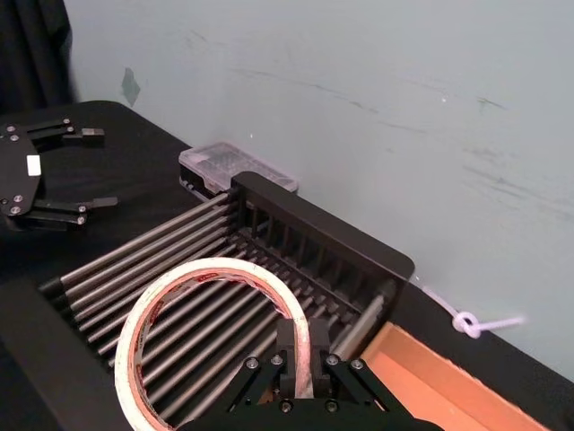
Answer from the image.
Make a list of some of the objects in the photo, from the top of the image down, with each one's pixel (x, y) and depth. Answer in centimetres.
clear plastic case: [213, 167], 49.2 cm
white knotted cord: [465, 321], 37.3 cm
black dish rack: [64, 332], 22.3 cm
orange box: [433, 389], 31.7 cm

